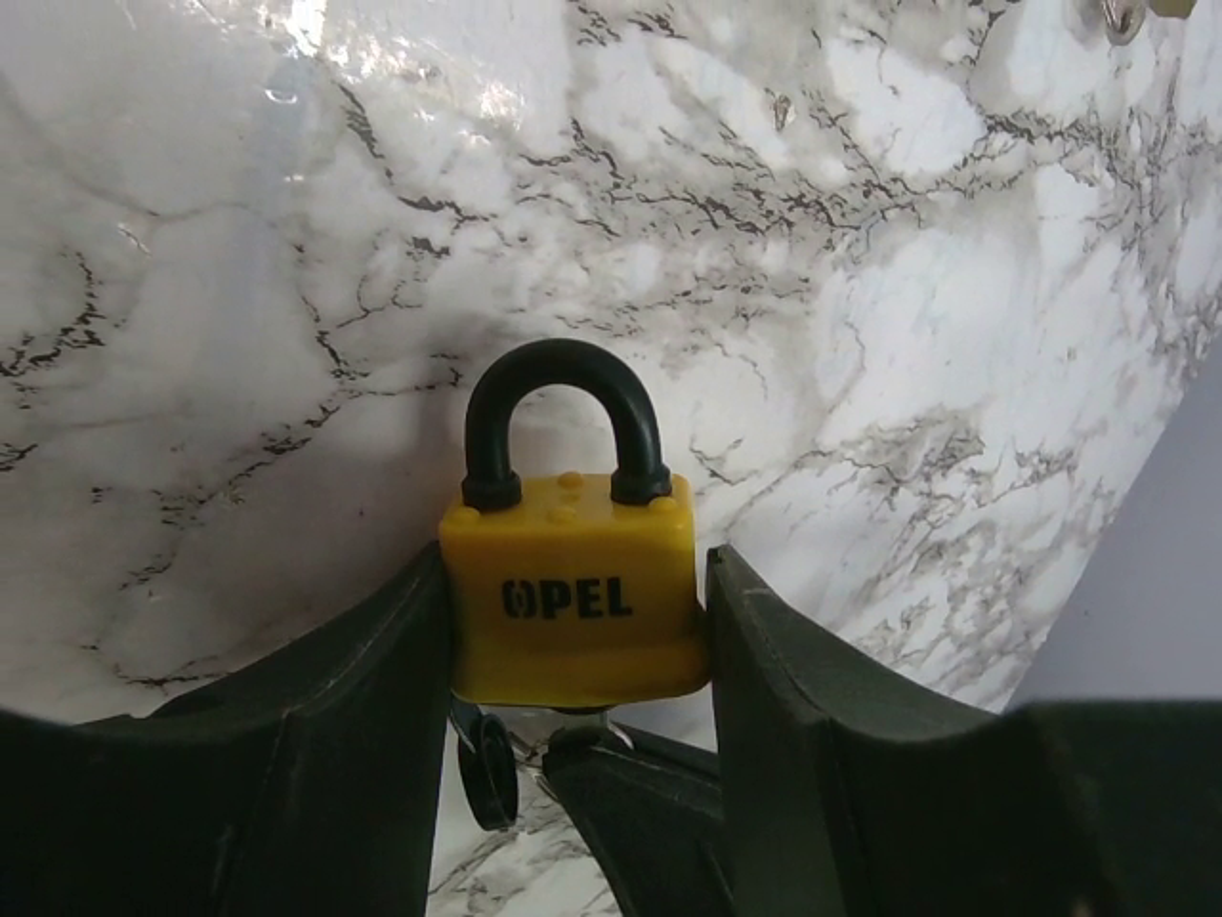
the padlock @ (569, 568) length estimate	6.3 centimetres.
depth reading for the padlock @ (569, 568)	12.3 centimetres.
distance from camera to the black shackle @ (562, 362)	12.2 centimetres.
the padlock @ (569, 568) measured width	4.2 centimetres.
